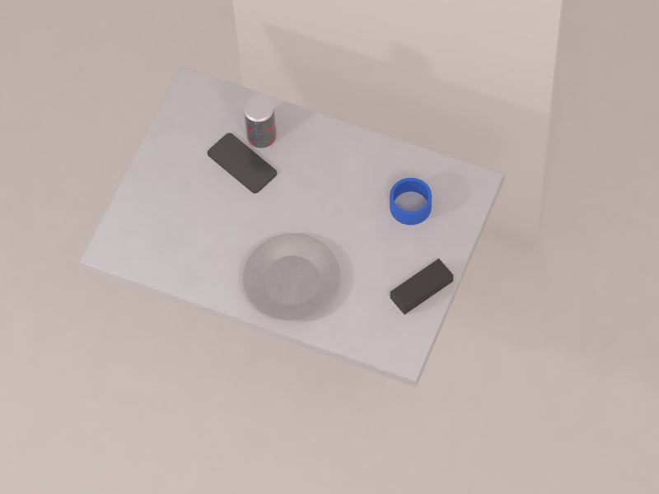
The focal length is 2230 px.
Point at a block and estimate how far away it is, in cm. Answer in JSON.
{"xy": [421, 286], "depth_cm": 473.7}
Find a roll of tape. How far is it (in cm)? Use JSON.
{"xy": [410, 187], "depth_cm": 486.7}
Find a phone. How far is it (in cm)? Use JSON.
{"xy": [242, 163], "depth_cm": 492.0}
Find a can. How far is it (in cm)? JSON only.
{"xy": [259, 122], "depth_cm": 484.3}
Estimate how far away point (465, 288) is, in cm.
572.2
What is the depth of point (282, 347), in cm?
566.0
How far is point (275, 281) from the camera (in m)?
4.786
